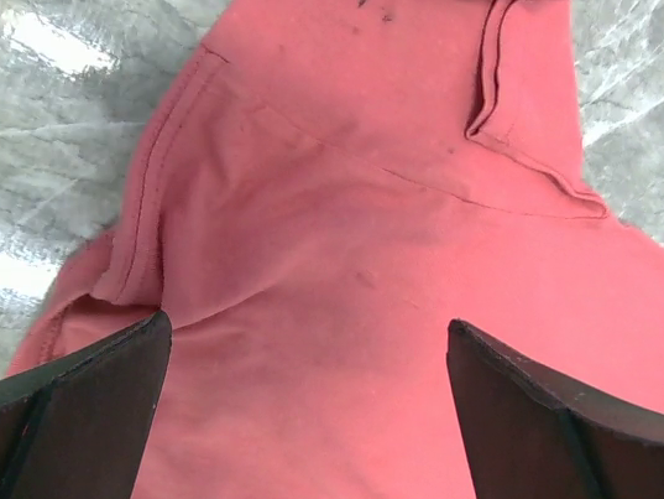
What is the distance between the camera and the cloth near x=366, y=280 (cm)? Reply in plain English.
Close to 23.5 centimetres.
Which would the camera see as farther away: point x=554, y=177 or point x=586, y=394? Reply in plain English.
The farther one is point x=554, y=177.
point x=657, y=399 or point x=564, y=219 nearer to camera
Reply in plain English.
Point x=564, y=219, by the look of it.
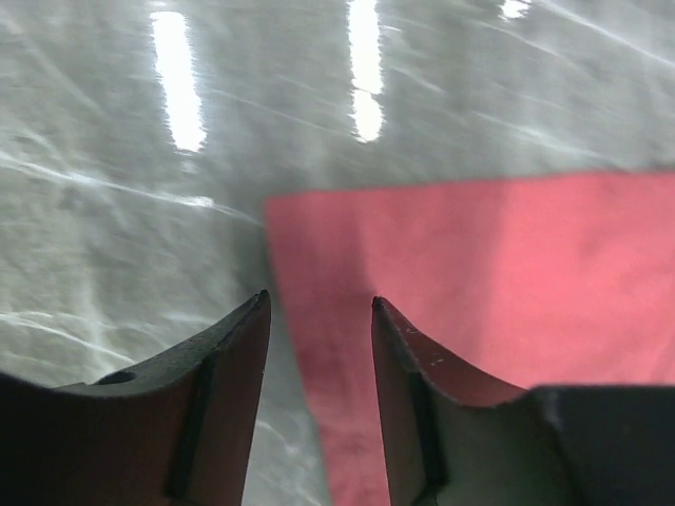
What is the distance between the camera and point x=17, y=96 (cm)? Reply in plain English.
Close to 12.4 centimetres.
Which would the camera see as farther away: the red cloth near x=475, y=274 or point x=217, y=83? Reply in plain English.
The farther one is the red cloth near x=475, y=274.
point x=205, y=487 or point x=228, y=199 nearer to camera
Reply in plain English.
Point x=205, y=487, by the look of it.
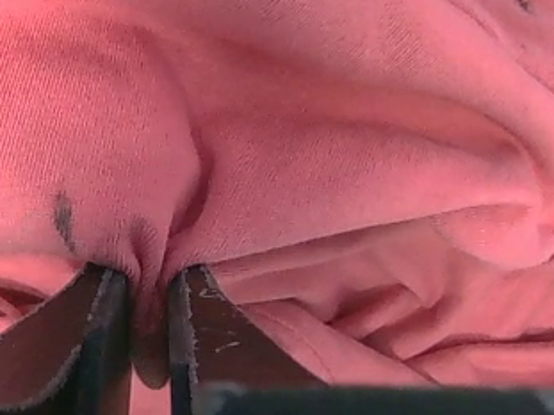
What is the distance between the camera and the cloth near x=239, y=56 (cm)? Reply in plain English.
Close to 14.7 centimetres.
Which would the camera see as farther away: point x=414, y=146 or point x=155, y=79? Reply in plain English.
The farther one is point x=414, y=146.
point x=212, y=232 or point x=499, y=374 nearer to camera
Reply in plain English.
Point x=212, y=232, by the look of it.
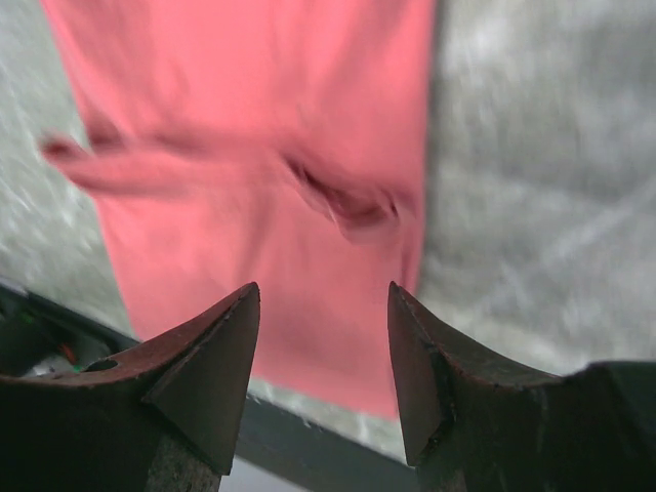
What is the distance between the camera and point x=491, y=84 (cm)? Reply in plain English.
Close to 18.2 centimetres.
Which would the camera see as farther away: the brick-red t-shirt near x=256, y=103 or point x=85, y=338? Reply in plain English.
The farther one is point x=85, y=338.
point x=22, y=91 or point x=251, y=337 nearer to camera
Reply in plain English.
Point x=251, y=337, by the look of it.
